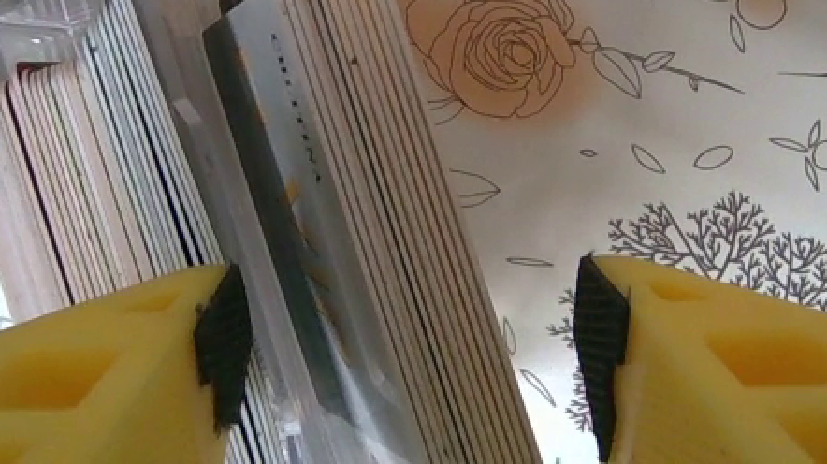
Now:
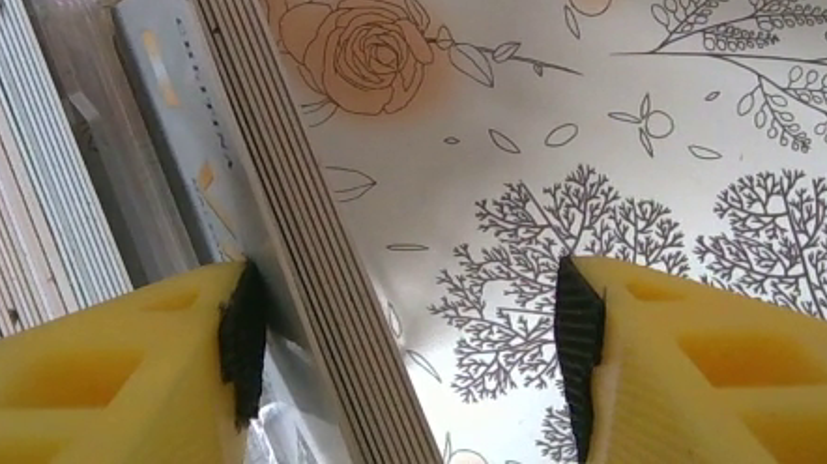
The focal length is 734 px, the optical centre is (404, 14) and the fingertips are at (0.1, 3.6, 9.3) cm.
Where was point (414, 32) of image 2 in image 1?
[555, 32]
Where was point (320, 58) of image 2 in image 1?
[449, 53]
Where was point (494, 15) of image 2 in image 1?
[648, 20]
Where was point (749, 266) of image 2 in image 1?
out of view
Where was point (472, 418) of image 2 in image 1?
[586, 445]
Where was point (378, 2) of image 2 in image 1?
out of view
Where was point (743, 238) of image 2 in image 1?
out of view
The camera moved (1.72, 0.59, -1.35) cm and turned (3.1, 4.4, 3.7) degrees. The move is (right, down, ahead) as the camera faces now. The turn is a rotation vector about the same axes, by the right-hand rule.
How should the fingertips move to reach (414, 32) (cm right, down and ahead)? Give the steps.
Same point in image 1: (555, 32)
Lens distortion: small
With the camera's turn undone = (555, 32) rotated by (-3.1, -4.4, -3.7) degrees = (499, 63)
Disparity in x = 499 - 414 = 85 px
Pixels from centre = 499 - 404 = 95 px
Depth = (focal length × move right - pixels from centre × move ahead) / disparity = (734 × 1.72 - 95 × (-1.35)) / 85 = (1262.48 - (-128.25)) / 85 = 1390.73 / 85 = 16.4 cm
Right of the camera = (x - centre x) × depth / focal length = (414 - 404) × 16.4 / 734 = 0.2 cm
Down from the camera = (y - centre y) × depth / focal length = (32 - 14) × 16.4 / 734 = 0.4 cm
From the fingertips = (right, down, depth) - fingertips = (0.2, 0.4, 16.4) - (0.1, 3.6, 9.3) = (0.1, -3.2, 7.1) cm
Between the fingers? no
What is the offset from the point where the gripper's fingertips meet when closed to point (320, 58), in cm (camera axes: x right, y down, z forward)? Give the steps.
Same point in image 1: (449, 53)
Lens distortion: small
With the camera's turn undone = (449, 53) rotated by (-3.1, -4.4, -3.7) degrees = (396, 92)
Disparity in x = 396 - 320 = 76 px
Pixels from centre = 396 - 404 = -8 px
Depth = (focal length × move right - pixels from centre × move ahead) / disparity = (734 × 1.72 - (-8) × (-1.35)) / 76 = (1262.48 - 10.8) / 76 = 1251.68 / 76 = 16.5 cm
Right of the camera = (x - centre x) × depth / focal length = (320 - 404) × 16.5 / 734 = -1.9 cm
Down from the camera = (y - centre y) × depth / focal length = (58 - 14) × 16.5 / 734 = 1.0 cm
From the fingertips = (right, down, depth) - fingertips = (-1.9, 1.0, 16.5) - (0.1, 3.6, 9.3) = (-2.0, -2.6, 7.2) cm
Between the fingers? no
